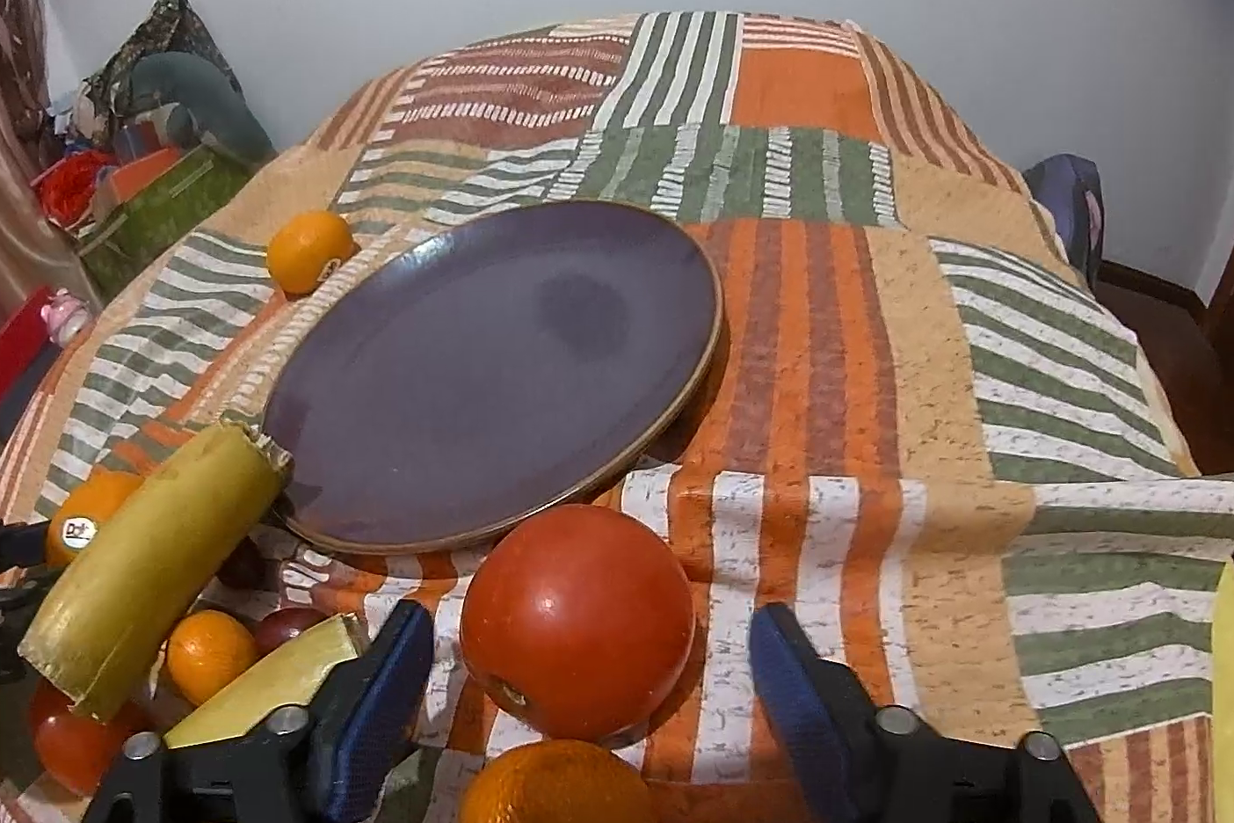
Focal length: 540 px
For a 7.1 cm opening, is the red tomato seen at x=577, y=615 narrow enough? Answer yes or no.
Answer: yes
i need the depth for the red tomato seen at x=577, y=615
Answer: around 3.5 in
